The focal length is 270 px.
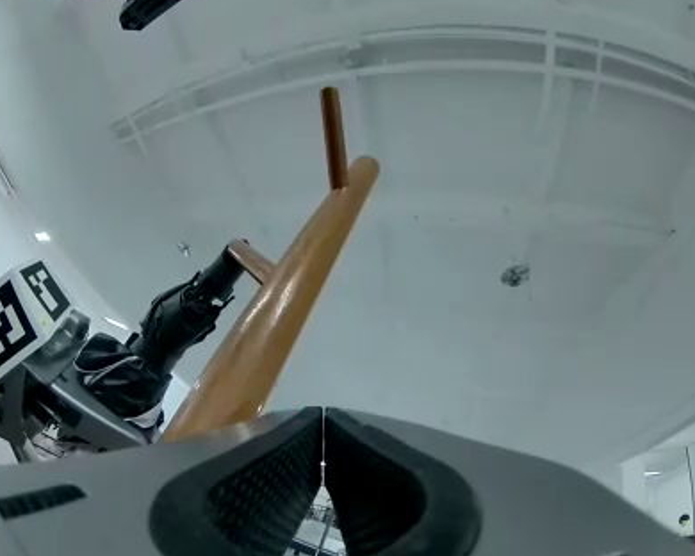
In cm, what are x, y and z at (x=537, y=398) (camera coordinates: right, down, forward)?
(296.6, 186.3, 357.6)

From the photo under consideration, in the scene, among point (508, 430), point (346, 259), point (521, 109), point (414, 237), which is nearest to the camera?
point (521, 109)

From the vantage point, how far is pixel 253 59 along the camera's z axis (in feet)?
5.21

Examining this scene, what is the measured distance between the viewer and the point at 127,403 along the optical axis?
0.19 m

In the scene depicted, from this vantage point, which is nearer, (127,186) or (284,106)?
(284,106)

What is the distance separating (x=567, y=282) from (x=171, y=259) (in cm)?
481.2

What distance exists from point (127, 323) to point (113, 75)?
3.15 m

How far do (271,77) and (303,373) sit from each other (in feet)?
14.97

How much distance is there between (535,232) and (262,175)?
265.5cm

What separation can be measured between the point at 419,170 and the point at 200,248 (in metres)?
3.19

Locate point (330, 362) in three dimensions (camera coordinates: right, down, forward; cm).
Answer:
(-27.2, 142.7, 440.8)

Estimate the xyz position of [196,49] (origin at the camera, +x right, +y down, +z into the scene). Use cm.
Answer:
(-122.7, -193.5, 161.9)

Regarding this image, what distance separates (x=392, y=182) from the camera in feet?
7.44

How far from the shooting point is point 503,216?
2.16 metres

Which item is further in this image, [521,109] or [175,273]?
[175,273]

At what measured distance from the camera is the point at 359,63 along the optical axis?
5.082 feet

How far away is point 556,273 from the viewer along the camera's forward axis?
2335 millimetres

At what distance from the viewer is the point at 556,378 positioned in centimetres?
321.8

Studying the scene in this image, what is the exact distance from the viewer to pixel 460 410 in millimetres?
4291

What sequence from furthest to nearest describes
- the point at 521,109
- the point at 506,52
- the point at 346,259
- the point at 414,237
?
the point at 346,259, the point at 414,237, the point at 521,109, the point at 506,52

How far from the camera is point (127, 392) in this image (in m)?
0.19

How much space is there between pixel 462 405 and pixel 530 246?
10.176 feet

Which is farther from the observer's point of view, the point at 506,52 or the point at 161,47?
the point at 161,47
